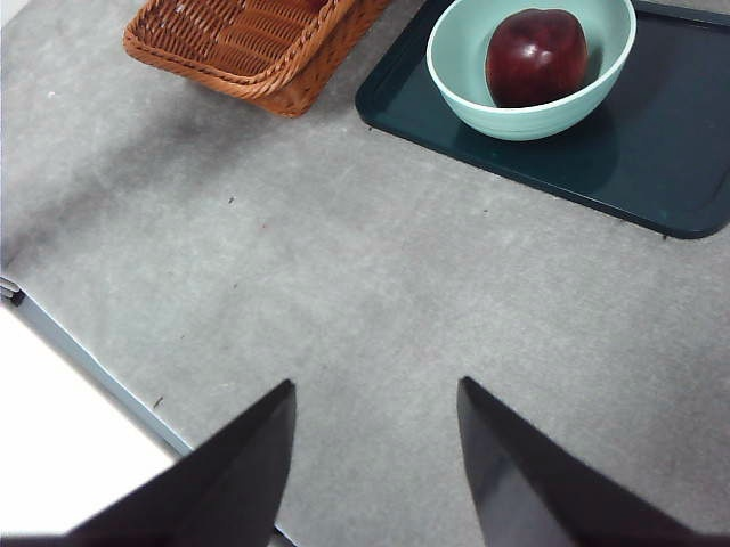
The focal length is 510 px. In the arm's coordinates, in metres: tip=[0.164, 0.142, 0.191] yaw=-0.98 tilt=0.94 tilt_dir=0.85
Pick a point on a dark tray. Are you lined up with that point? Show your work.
Dark tray: at (663, 148)
Spot straight below the gripper: (485, 489)
Gap right in the image ≈ 0.128 m
Gap up in the image ≈ 0.187 m
Image right, in the arm's axes = (cos(yaw), sin(yaw)) = (cos(-0.98), sin(-0.98)) = (0.557, -0.830)
Image up, in the arm's axes = (-sin(yaw), cos(yaw)) = (0.830, 0.557)
Move = gap right × image right + gap up × image up = 0.128 × (0.557, -0.830) + 0.187 × (0.830, 0.557) = (0.227, -0.002) m
Goal = tip + move = (0.164, 0.142) + (0.227, -0.002) = (0.391, 0.140) m
Length of the move = √(0.227² + (-0.002)²) = 0.227 m
Lined up (within 0.02 m)? 0.227 ≥ 0.02, so no
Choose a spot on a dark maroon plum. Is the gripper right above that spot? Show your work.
Dark maroon plum: at (536, 54)
Spot straight below the gripper: (485, 489)
Gap right in the image ≈ 0.063 m
Gap up in the image ≈ 0.227 m
Image right, in the arm's axes = (cos(yaw), sin(yaw)) = (cos(-0.98), sin(-0.98)) = (0.557, -0.830)
Image up, in the arm's axes = (-sin(yaw), cos(yaw)) = (0.830, 0.557)
Move = gap right × image right + gap up × image up = 0.063 × (0.557, -0.830) + 0.227 × (0.830, 0.557) = (0.224, 0.074) m
Goal = tip + move = (0.164, 0.142) + (0.224, 0.074) = (0.388, 0.216) m
Length of the move = √(0.224² + 0.074²) = 0.236 m
Lined up (within 0.02 m)? 0.236 ≥ 0.02, so no
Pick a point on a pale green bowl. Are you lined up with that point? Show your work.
Pale green bowl: at (503, 117)
Spot straight below the gripper: (485, 489)
Gap right in the image ≈ 0.040 m
Gap up in the image ≈ 0.190 m
Image right, in the arm's axes = (cos(yaw), sin(yaw)) = (cos(-0.98), sin(-0.98)) = (0.557, -0.830)
Image up, in the arm's axes = (-sin(yaw), cos(yaw)) = (0.830, 0.557)
Move = gap right × image right + gap up × image up = 0.040 × (0.557, -0.830) + 0.190 × (0.830, 0.557) = (0.180, 0.073) m
Goal = tip + move = (0.164, 0.142) + (0.180, 0.073) = (0.344, 0.215) m
Length of the move = √(0.180² + 0.073²) = 0.194 m
Lined up (within 0.02 m)? 0.194 ≥ 0.02, so no
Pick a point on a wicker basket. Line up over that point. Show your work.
Wicker basket: at (245, 51)
Spot straight below the gripper: (485, 489)
Gap right in the image ≈ -0.170 m
Gap up in the image ≈ 0.366 m
Image right, in the arm's axes = (cos(yaw), sin(yaw)) = (cos(-0.98), sin(-0.98)) = (0.557, -0.830)
Image up, in the arm's axes = (-sin(yaw), cos(yaw)) = (0.830, 0.557)
Move = gap right × image right + gap up × image up = -0.170 × (0.557, -0.830) + 0.366 × (0.830, 0.557) = (0.209, 0.345) m
Goal = tip + move = (0.164, 0.142) + (0.209, 0.345) = (0.373, 0.487) m
Length of the move = √(0.209² + 0.345²) = 0.403 m
Lined up to begin with (within 0.02 m)? 0.403 ≥ 0.02, so no
